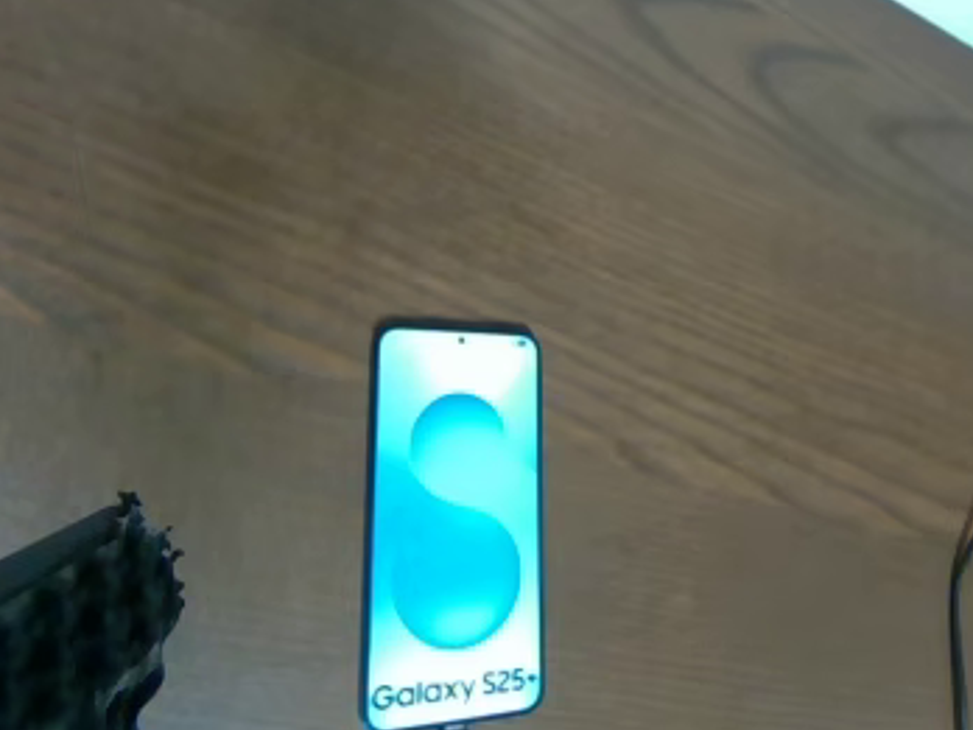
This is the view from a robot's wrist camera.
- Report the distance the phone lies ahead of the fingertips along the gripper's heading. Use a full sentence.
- Projected onto the approach axis, the distance from the fingertips to the phone comes to 198 millimeters.
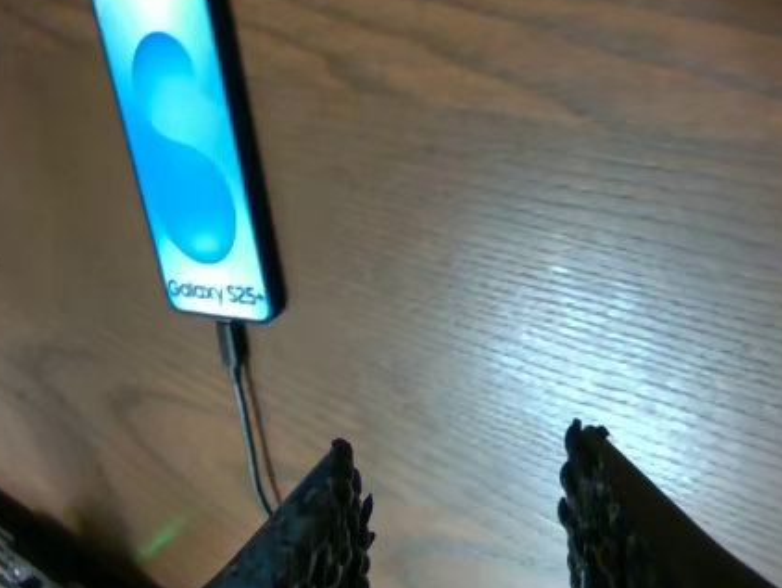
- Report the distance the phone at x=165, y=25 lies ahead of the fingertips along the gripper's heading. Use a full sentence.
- Projected onto the approach axis, the distance from the fingertips to the phone comes to 195 millimeters.
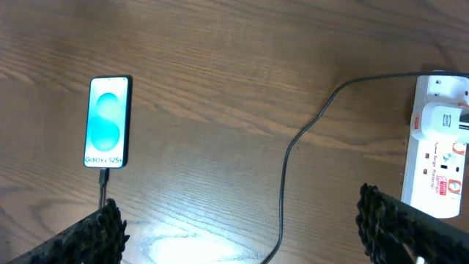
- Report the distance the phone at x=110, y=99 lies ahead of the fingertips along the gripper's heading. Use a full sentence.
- Projected onto the approach axis, the distance from the fingertips to the phone comes to 322 millimeters.
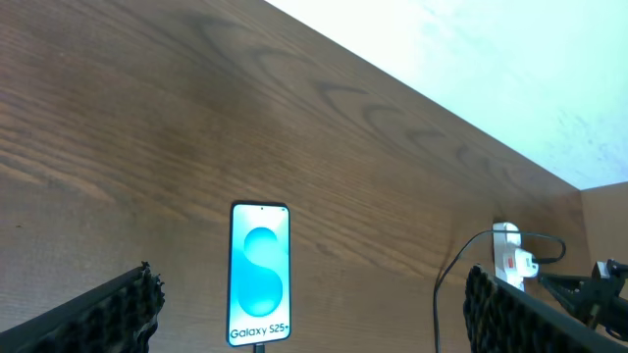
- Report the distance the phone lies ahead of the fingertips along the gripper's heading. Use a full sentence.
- Projected onto the approach axis, the distance from the fingertips to the phone comes to 198 millimeters.
